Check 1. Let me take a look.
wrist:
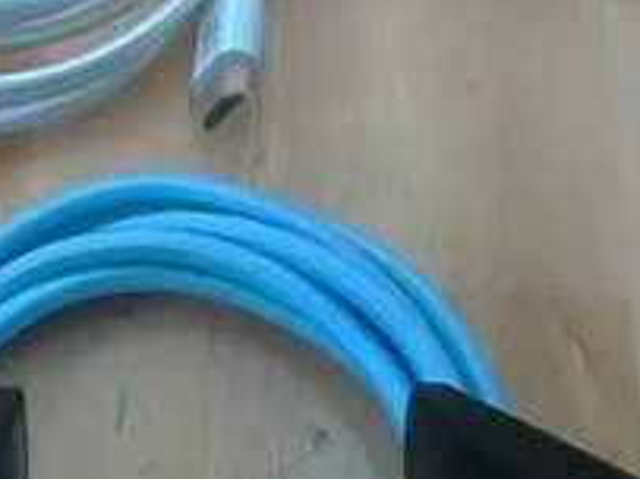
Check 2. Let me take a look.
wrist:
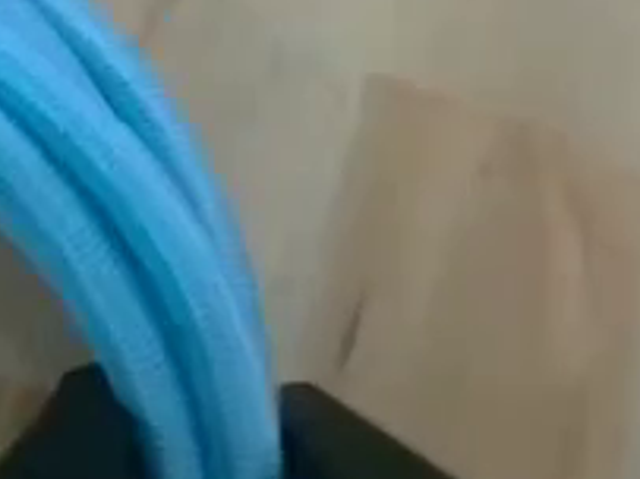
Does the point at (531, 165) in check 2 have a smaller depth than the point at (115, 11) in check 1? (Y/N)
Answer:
Y
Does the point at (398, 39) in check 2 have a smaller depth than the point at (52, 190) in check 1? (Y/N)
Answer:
Y
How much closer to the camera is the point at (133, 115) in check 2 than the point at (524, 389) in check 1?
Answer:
0.124 metres
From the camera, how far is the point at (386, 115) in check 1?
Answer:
around 0.245 metres
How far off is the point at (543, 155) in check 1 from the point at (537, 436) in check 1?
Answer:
around 0.155 metres
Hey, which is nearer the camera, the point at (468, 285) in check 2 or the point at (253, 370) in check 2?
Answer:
the point at (253, 370) in check 2
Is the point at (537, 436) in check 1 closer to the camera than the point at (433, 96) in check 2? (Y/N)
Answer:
Y
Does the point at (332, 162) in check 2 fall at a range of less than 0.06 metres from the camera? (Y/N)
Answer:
N
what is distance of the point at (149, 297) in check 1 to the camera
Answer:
around 0.219 metres
